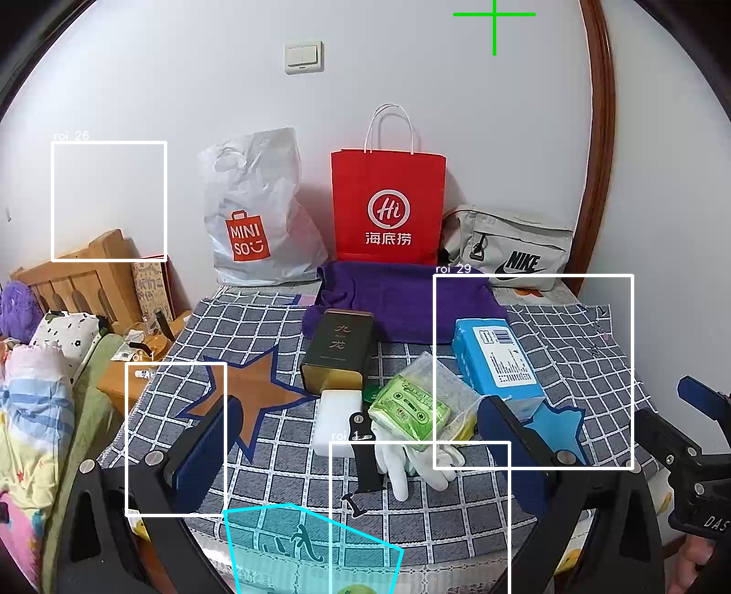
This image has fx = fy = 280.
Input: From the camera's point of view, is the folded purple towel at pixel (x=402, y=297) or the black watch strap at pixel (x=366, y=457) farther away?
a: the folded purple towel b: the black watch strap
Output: a
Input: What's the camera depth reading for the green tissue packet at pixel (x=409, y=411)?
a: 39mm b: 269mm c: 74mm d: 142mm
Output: b
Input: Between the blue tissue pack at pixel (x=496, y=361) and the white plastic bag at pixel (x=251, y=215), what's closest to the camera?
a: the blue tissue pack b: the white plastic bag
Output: a
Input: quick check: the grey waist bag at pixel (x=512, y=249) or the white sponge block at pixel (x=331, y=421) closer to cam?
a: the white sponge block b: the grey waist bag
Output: a
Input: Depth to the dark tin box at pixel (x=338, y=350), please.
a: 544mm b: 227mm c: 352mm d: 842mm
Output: c
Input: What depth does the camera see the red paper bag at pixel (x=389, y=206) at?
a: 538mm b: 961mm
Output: a
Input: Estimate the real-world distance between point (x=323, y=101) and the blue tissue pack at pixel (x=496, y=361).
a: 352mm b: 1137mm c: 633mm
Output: c
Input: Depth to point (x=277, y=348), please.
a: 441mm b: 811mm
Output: a
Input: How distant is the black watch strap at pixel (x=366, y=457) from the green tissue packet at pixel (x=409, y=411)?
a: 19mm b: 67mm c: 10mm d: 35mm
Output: b
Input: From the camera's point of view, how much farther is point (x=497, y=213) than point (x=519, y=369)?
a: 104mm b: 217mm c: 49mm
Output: b
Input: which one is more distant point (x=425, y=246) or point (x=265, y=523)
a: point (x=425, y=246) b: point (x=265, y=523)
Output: a
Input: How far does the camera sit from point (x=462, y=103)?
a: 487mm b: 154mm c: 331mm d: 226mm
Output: a
